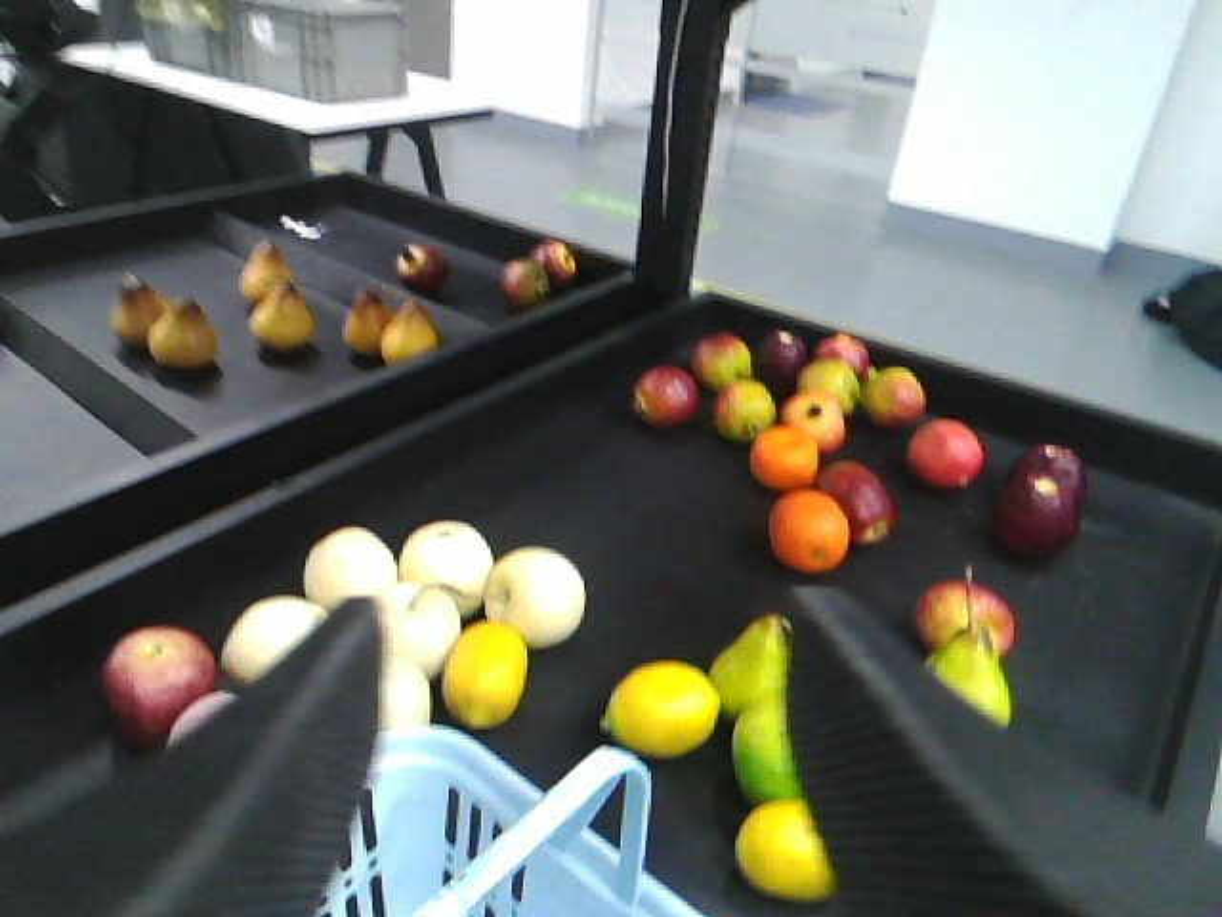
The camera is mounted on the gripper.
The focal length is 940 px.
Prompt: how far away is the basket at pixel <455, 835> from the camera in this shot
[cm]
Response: Approximately 53.3 centimeters

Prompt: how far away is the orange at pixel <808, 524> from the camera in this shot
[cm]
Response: Approximately 89.5 centimeters

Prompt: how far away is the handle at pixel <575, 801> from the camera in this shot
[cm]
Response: Approximately 36.4 centimeters

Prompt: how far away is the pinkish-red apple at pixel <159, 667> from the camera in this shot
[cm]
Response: Approximately 66.1 centimeters

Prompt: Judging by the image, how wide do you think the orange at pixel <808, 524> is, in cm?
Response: Approximately 7.4 centimeters

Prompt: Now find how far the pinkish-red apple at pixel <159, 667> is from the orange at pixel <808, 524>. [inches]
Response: Approximately 22.1 inches

